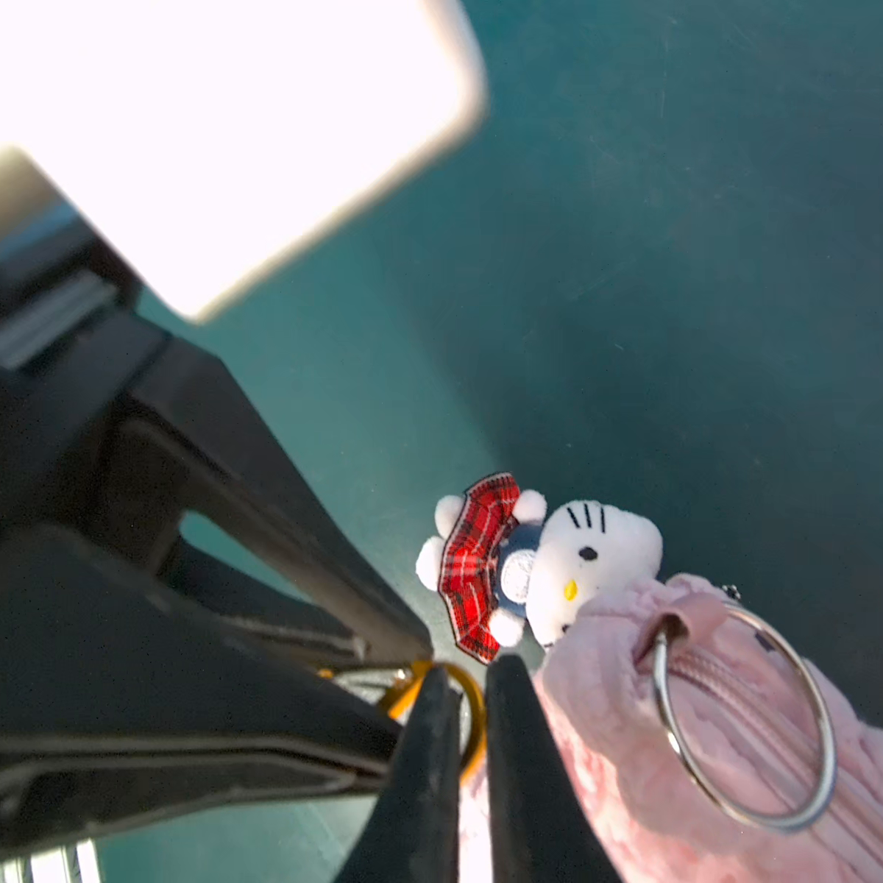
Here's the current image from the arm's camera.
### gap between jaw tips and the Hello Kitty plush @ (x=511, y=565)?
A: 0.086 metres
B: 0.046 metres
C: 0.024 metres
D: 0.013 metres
A

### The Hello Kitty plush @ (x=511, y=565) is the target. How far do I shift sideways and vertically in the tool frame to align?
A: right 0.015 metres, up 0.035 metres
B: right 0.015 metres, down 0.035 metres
B

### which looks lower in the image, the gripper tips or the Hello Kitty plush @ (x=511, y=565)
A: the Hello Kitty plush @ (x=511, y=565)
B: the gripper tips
B

